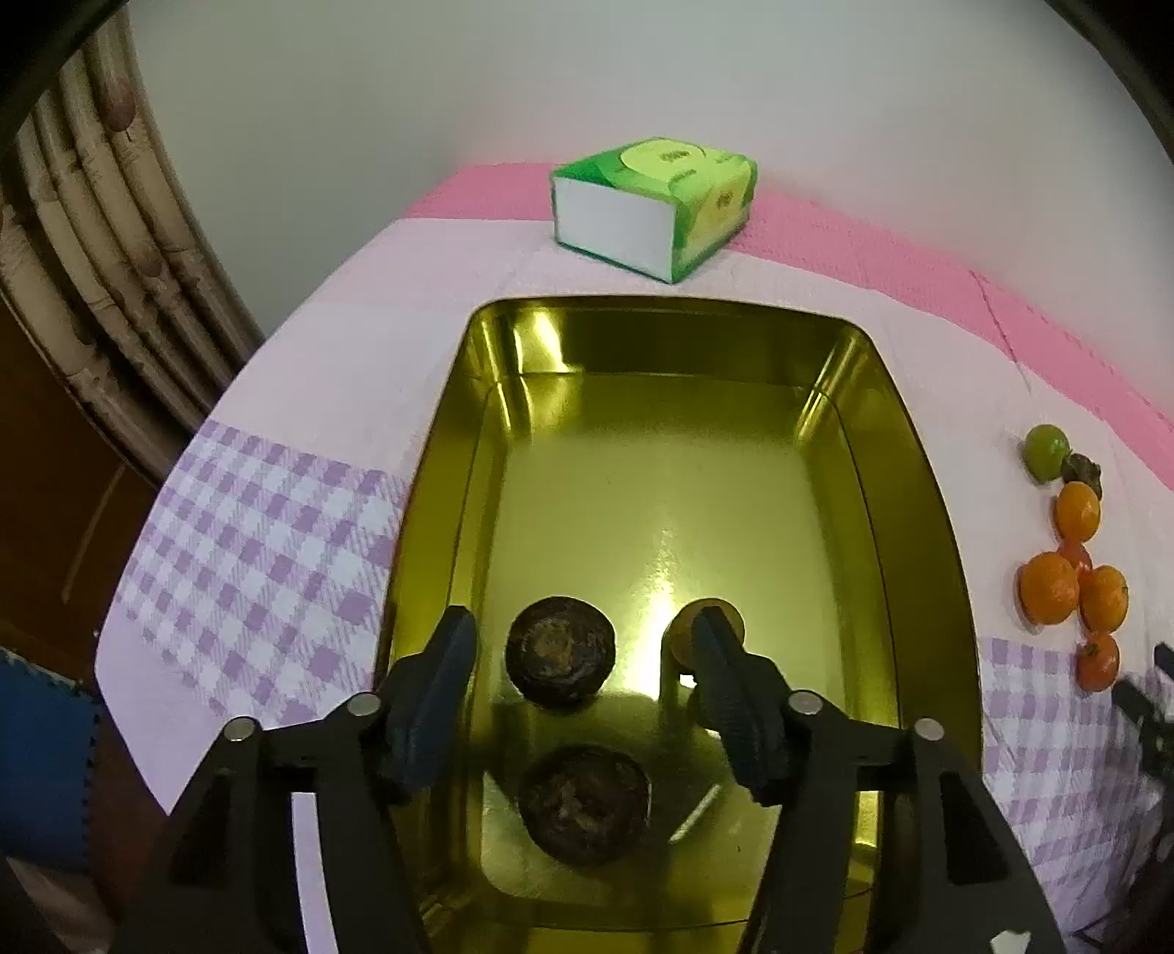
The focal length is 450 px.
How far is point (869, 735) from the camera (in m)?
0.066
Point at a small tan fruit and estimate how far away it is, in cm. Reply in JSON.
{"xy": [694, 632], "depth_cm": 11.0}
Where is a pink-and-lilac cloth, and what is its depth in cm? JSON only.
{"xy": [279, 529], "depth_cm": 18.2}
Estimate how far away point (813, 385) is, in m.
0.203
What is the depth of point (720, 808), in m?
0.123
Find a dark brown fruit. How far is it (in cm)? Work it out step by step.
Position in the image: (562, 657)
Edges: (505, 653), (615, 653)
Apparent size = 615 − 505 = 110 px
Physical size ≈ 3.5 cm
Distance from the camera = focal length × physical size ÷ apparent size = 450 × 3.5 ÷ 110 = 14.3 cm
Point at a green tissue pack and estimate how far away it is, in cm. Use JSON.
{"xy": [654, 210], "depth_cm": 22.3}
